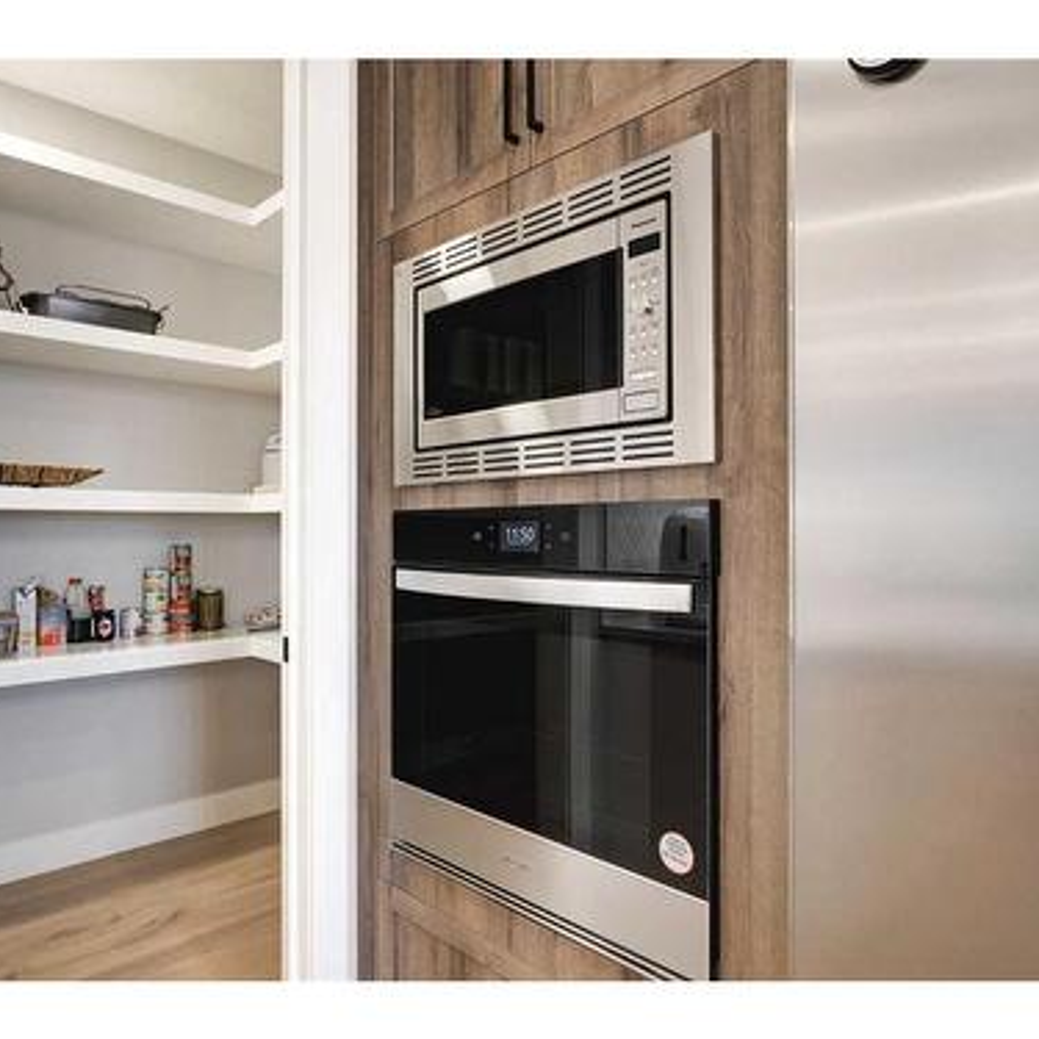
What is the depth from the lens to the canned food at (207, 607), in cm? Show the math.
Opposite edges: (209, 587), (209, 632)
Physical size across the view ≈ 14.3 cm
Size in the image = 632 - 587 = 45 px
Focal length ≈ 760 px
Distance from the camera = focal length * physical size / size in the image = 760 * 14.3 / 45 = 241.5 cm
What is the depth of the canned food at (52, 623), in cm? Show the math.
Opposite edges: (52, 604), (52, 649)
Physical size across the view ≈ 12.5 cm
Size in the image = 649 - 604 = 45 px
Distance from the camera = focal length * physical size / size in the image = 760 * 12.5 / 45 = 211.1 cm
